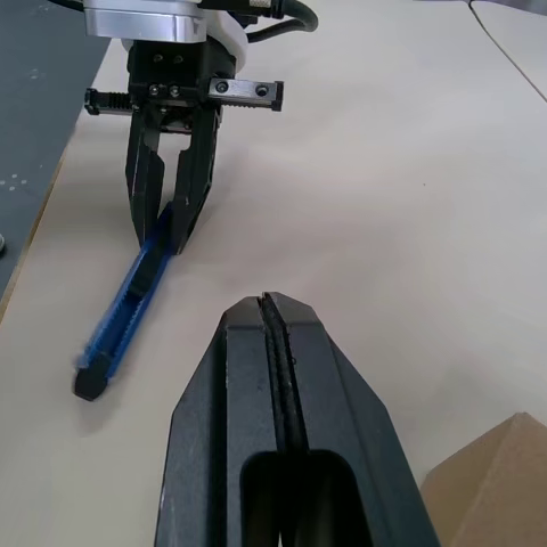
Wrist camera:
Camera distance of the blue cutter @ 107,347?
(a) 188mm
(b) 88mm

a

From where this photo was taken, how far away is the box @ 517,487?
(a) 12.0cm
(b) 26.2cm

a

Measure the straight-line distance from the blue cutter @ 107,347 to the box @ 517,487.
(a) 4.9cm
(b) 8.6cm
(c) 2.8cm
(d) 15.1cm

d

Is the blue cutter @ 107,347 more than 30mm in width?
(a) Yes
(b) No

b

